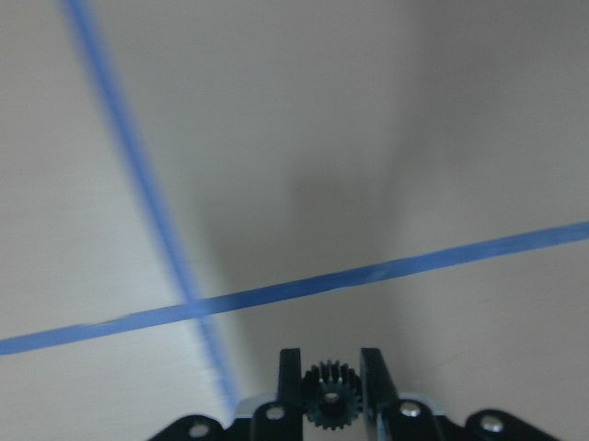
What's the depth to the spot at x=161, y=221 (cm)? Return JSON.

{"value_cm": 22.7}

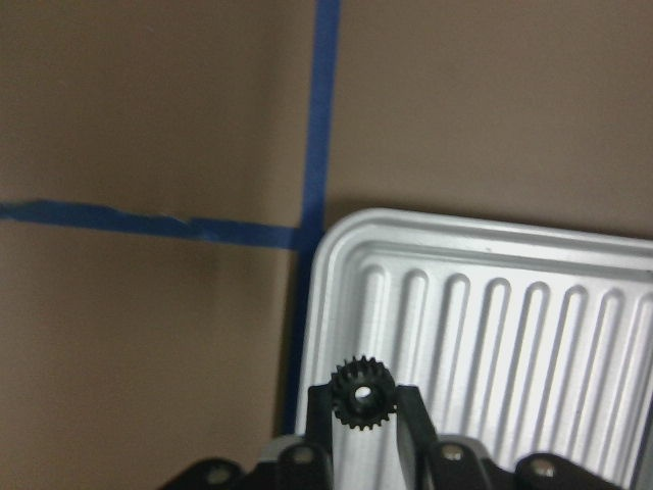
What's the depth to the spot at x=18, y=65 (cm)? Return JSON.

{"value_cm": 18.5}

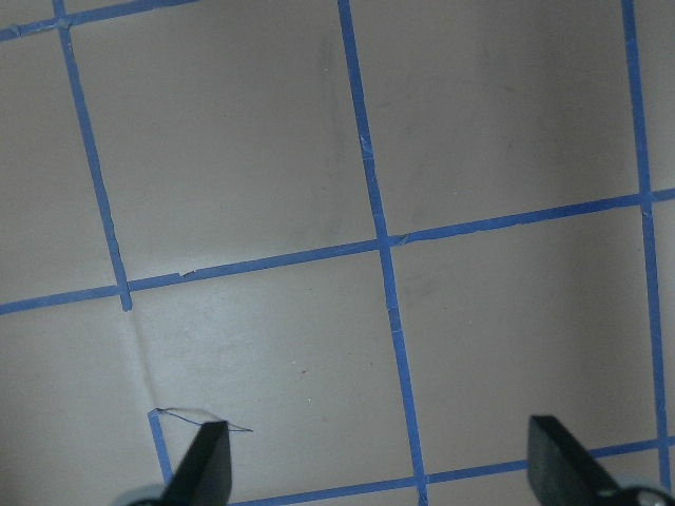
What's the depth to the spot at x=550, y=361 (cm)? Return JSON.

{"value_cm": 46.3}

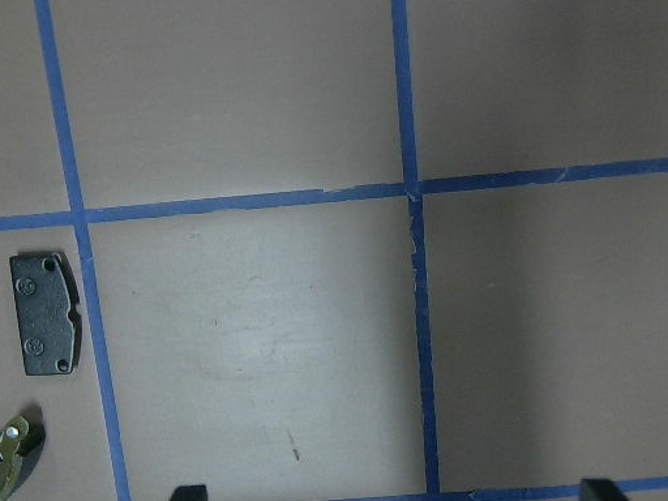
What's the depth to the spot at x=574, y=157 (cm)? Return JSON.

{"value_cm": 41.8}

